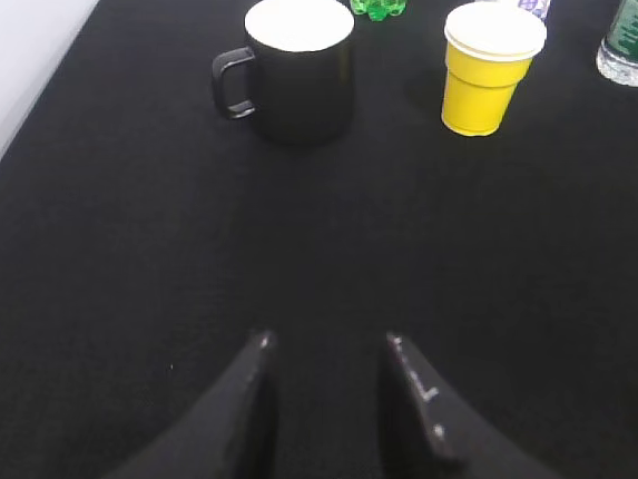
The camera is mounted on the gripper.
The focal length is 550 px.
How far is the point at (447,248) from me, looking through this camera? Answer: 0.358 m
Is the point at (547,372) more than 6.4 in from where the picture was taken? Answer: yes
